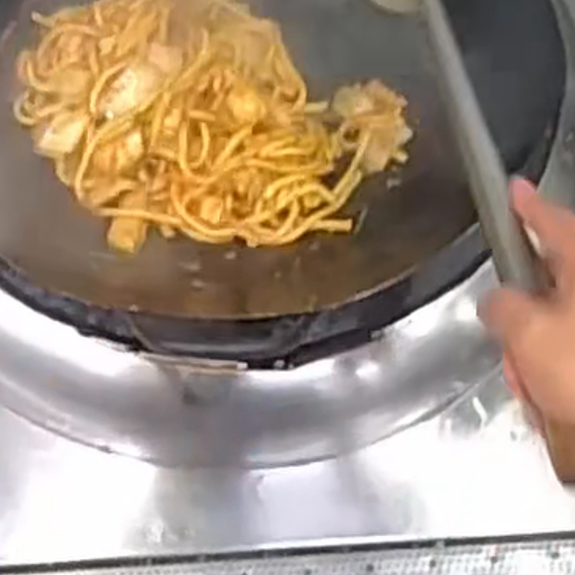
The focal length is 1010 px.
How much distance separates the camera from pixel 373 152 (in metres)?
0.73

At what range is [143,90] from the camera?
0.70 meters

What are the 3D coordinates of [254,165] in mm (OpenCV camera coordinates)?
(-23, -84, 692)

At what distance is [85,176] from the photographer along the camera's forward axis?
2.261 feet

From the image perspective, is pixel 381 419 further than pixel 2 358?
Yes

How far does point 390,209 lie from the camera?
693mm

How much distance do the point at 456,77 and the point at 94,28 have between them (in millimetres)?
284

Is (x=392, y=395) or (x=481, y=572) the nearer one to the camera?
(x=481, y=572)

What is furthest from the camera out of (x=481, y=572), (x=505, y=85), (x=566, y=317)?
(x=481, y=572)

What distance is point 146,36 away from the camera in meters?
0.73

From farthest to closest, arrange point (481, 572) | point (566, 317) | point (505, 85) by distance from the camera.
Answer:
point (481, 572) → point (505, 85) → point (566, 317)

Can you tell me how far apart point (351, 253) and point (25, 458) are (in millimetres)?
280

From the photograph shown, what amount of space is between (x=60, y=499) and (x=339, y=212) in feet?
0.95

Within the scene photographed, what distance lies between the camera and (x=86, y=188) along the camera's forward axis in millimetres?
691

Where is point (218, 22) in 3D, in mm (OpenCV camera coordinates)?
(-53, -205, 771)

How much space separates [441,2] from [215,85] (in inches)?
6.72

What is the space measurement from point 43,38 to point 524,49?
0.34 meters

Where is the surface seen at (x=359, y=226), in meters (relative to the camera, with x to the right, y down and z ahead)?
(0.049, -0.042, 0.691)

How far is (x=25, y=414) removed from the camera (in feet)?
2.42

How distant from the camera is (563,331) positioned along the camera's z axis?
17.25 inches

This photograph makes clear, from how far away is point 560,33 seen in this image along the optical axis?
2.486 feet

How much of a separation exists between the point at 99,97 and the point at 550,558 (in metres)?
0.44
